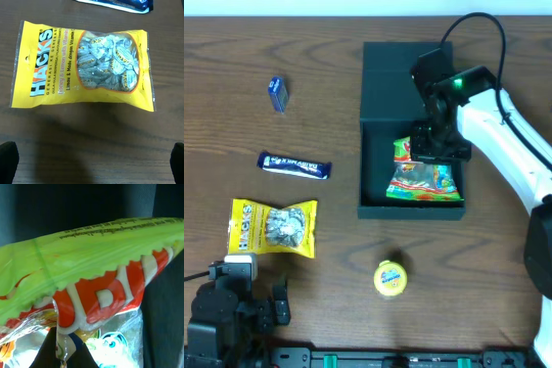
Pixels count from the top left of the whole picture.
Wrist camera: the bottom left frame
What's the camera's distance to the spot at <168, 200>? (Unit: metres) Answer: Estimated at 0.124 m.
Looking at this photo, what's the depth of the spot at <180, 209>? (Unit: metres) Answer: Around 0.111 m.
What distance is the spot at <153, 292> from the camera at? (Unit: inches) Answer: I'd estimate 6.0 in.
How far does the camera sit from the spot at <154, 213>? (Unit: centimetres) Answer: Close to 14.6 cm.
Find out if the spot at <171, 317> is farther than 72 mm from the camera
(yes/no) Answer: Yes
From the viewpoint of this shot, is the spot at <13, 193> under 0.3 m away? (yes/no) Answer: Yes
